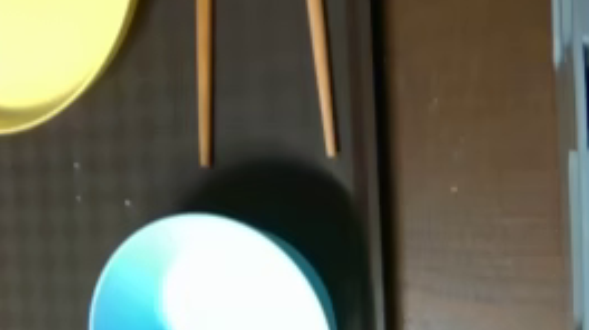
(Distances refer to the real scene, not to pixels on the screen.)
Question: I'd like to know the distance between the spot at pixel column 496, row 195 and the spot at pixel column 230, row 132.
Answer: 4.9 inches.

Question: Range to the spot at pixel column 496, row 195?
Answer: 12.5 inches.

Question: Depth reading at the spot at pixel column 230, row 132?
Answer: 14.0 inches.

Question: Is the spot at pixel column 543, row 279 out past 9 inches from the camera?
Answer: Yep.

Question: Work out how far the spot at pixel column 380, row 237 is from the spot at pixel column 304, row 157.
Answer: 2.0 inches.

